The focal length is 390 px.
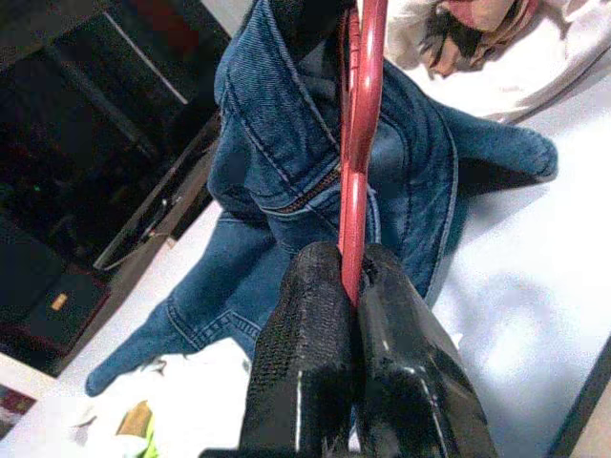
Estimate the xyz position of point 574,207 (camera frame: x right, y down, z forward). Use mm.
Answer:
(153, -13, 224)

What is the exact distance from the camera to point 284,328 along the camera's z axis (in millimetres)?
64

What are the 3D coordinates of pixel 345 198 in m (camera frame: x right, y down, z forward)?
(0.008, -0.007, 0.084)

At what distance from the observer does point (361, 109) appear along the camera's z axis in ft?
0.242

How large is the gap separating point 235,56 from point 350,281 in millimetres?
107

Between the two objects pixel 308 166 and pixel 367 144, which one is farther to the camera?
pixel 308 166

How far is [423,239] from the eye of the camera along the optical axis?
0.238 metres

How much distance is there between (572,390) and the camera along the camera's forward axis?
0.168 metres

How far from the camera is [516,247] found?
231 mm

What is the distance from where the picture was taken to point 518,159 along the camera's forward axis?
0.797 ft

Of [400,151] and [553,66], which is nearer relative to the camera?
[400,151]

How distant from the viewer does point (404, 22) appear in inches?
15.29

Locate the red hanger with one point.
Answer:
[354,190]

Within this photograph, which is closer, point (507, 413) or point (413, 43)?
point (507, 413)

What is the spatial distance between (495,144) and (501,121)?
9.6 cm

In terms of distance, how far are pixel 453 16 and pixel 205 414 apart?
39.7 cm

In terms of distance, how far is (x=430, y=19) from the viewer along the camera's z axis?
377mm

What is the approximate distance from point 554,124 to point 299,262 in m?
0.282
